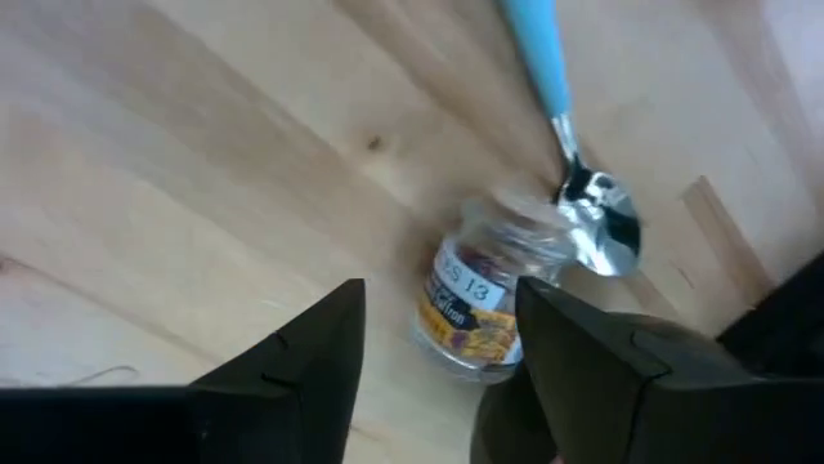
Prompt: Is the robot's tool lined up with the spoon, allowing 1 inch of error?
Response: No

Prompt: What's the approach-axis offset to the jar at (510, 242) from the fingertips? (Unit: inches)
Response: 1.1 inches

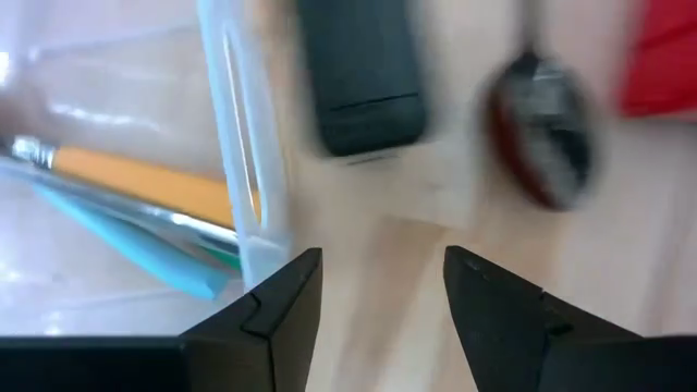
Prompt: What's the approach-axis offset to the dark spoon from the fingertips? (Unit: inches)
Response: 1.4 inches

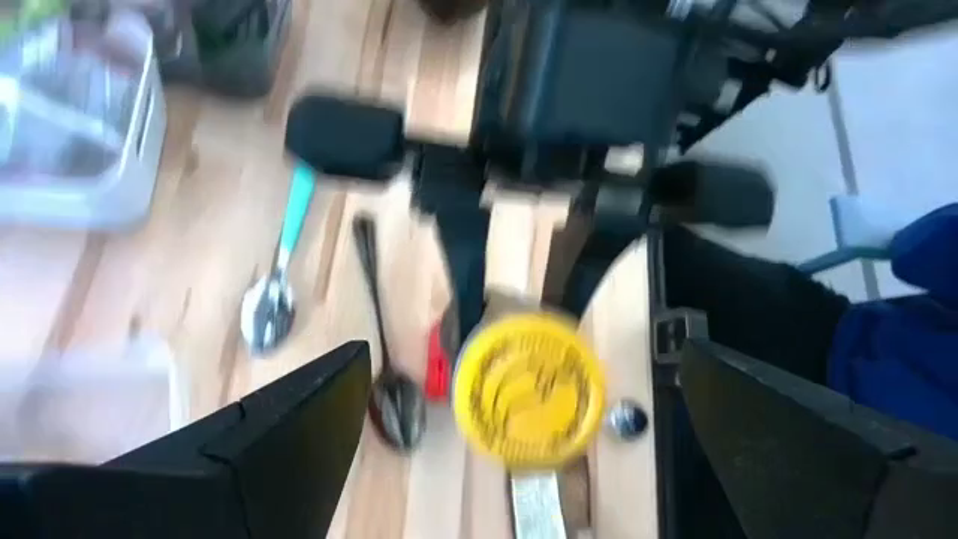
Prompt: What's the approach-axis offset to the teal-handled spoon at (267, 312) from the fingertips? (Unit: inches)
Response: 9.6 inches

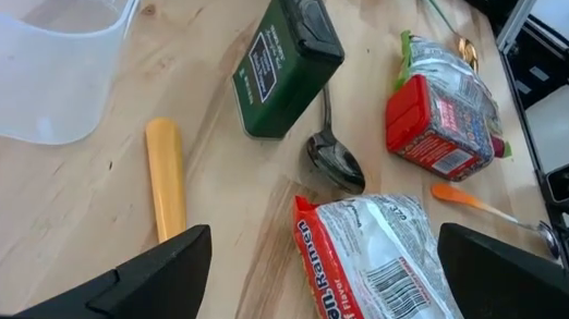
Prompt: What's the approach-axis offset to the red smoked-paprika tin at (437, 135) from the fingertips? (Unit: inches)
Response: 7.2 inches

